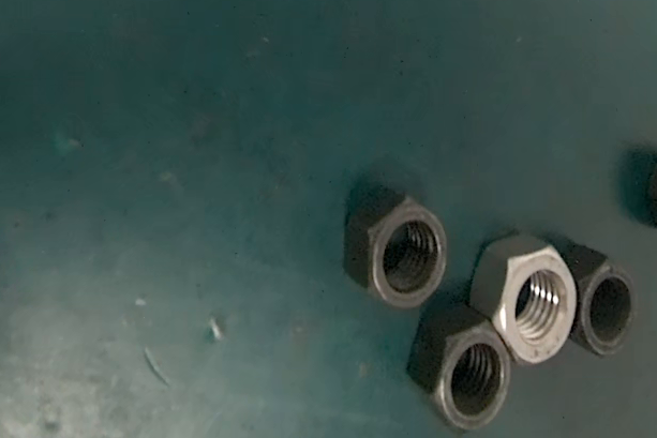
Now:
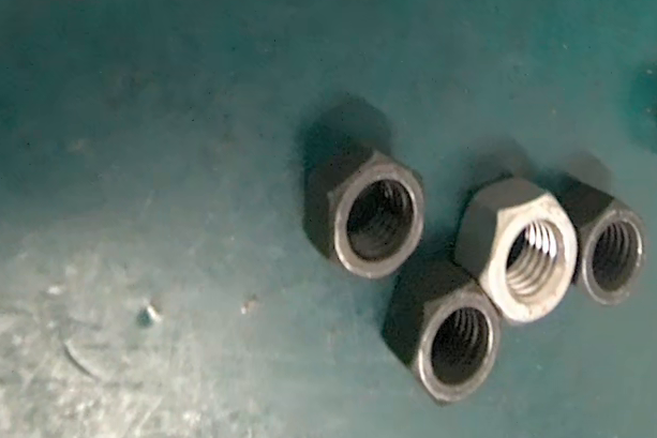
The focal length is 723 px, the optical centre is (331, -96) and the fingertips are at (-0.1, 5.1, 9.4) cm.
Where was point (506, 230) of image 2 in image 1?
[515, 277]
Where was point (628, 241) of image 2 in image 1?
[621, 296]
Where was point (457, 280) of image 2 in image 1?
[472, 319]
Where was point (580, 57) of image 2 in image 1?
[577, 132]
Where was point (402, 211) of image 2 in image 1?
[428, 252]
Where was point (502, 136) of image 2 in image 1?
[511, 197]
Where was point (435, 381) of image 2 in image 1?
[455, 410]
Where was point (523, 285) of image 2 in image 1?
[531, 329]
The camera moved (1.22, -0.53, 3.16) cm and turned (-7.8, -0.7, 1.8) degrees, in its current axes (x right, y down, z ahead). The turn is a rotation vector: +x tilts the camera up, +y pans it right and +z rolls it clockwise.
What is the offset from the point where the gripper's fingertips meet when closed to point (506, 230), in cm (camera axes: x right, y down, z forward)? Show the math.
Same point in image 1: (515, 277)
Lens distortion: small
With the camera's turn undone = (515, 277) rotated by (7.8, 0.7, -1.8) degrees = (523, 155)
Parallax in y = 155 − 230 = -75 px
Pixels from centre = 155 − (-96) = 251 px
Depth = (focal length × move down − pixels from centre × move ahead) ÷ parallax = (723 × (-0.53) − 251 × 3.16) ÷ (-75) = (-383.19 − 793.16) ÷ (-75) = -1176.35 ÷ (-75) = 15.7 cm
Right of the camera ≈ 3.8 cm
Down from the camera ≈ 6.6 cm
Offset = (right, down, depth) − fingertips = (3.8, 6.6, 15.7) − (-0.1, 5.1, 9.4) = (3.9, 1.5, 6.3) cm
Would closing now pinch that exact spot? no
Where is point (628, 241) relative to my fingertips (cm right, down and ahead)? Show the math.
Same point in image 1: (621, 296)
Lens distortion: small
With the camera's turn undone = (621, 296) rotated by (7.8, 0.7, -1.8) degrees = (624, 170)
Parallax in y = 170 − 241 = -71 px
Pixels from centre = 170 − (-96) = 266 px
Depth = (focal length × move down − pixels from centre × move ahead) ÷ parallax = (723 × (-0.53) − 266 × 3.16) ÷ (-71) = (-383.19 − 840.56) ÷ (-71) = -1223.75 ÷ (-71) = 17.2 cm
Right of the camera ≈ 7.1 cm
Down from the camera ≈ 7.5 cm
Offset = (right, down, depth) − fingertips = (7.1, 7.5, 17.2) − (-0.1, 5.1, 9.4) = (7.2, 2.4, 7.8) cm
Would closing now pinch that exact spot? no
